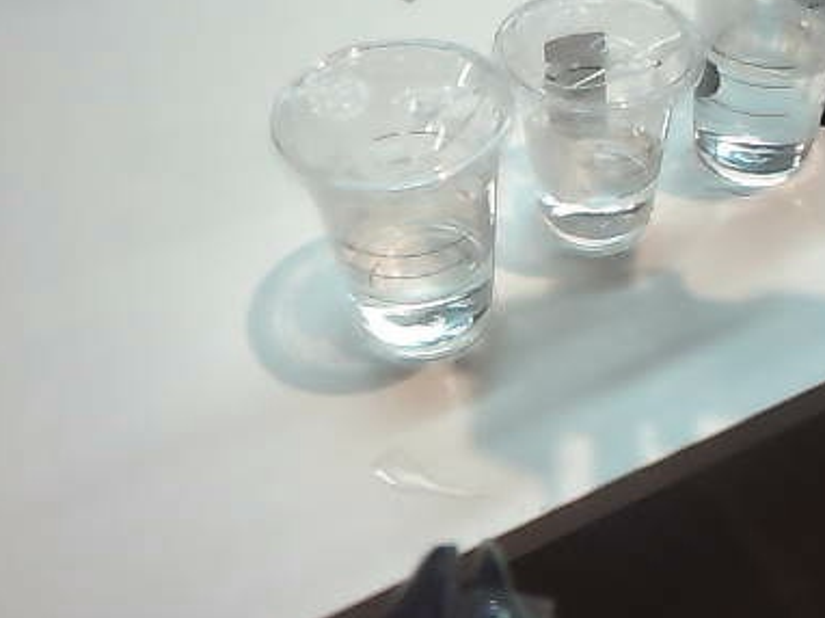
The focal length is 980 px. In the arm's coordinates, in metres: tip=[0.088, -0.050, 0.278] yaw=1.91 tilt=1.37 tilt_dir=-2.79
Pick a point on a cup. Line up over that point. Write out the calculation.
Cup: at (391, 130)
Spot straight below the gripper: below the image
Error right in the image ≈ -0.066 m
Error up in the image ≈ 0.259 m
Image right, in the arm's axes = (cos(yaw), sin(yaw)) = (cos(1.91), sin(1.91)) = (-0.333, 0.943)
Image up, in the arm's axes = (-sin(yaw), cos(yaw)) = (-0.943, -0.333)
Move = error right × image right + error up × image up = -0.066 × (-0.333, 0.943) + 0.259 × (-0.943, -0.333) = (-0.222, -0.148) m
Target = tip + move = (0.088, -0.050) + (-0.222, -0.148) = (-0.134, -0.198) m
Distance to move = √((-0.222)² + (-0.148)²) = 0.267 m
Lined up already (within 0.02 m)? 0.267 ≥ 0.02, so no
